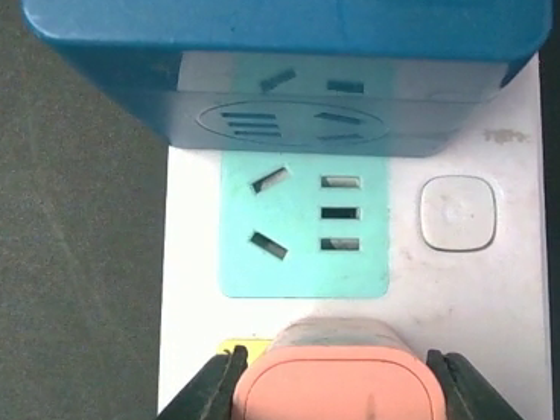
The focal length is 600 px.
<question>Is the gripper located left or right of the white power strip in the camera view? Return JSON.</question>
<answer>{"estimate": "left"}</answer>
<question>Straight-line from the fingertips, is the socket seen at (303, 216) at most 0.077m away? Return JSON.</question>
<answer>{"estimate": true}</answer>
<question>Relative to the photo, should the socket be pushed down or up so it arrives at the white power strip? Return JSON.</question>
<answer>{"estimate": "down"}</answer>
